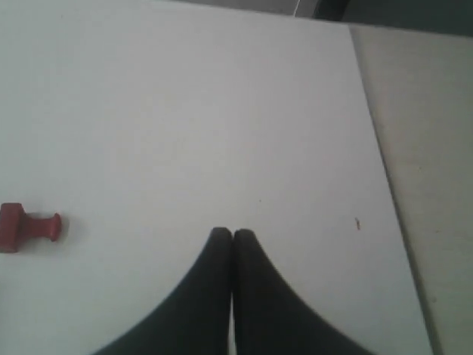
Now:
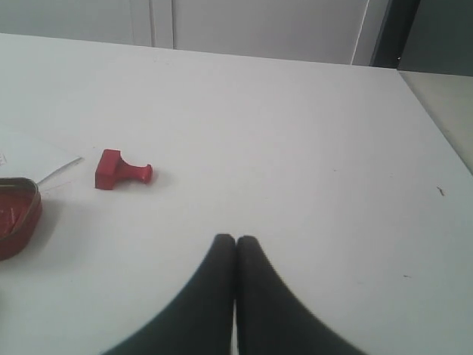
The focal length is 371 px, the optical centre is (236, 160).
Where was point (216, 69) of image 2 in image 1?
[137, 43]
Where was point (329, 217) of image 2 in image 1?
hidden
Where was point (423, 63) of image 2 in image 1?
[368, 16]
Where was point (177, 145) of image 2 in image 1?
[91, 175]
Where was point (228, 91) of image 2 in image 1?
[151, 83]
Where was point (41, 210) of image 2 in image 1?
out of view
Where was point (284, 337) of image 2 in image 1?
on the gripper
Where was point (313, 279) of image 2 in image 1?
out of view
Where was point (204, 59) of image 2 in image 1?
[122, 25]
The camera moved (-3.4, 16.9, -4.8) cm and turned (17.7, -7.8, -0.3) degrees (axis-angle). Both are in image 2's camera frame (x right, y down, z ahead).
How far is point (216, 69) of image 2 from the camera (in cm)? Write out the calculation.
Match in image 1: (137, 43)
Lens distortion: small
Without the rotation = (137, 43) rotated by (-17.7, 7.8, 0.3) degrees = (193, 162)
Shift in y = 162 - 69 = 93 px
Pixels from centre = 162 - 160 = 2 px
Depth = (focal length * move down - pixels from centre * move ahead) / shift = (371 * 16.9 - 2 * (-4.8)) / 93 = (6269.9 - (-9.6)) / 93 = 6279.5 / 93 = 67.5 cm
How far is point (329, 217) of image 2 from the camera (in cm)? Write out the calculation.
Match in image 1: hidden, so can't triangulate
Depth by eye: about 37.8 cm
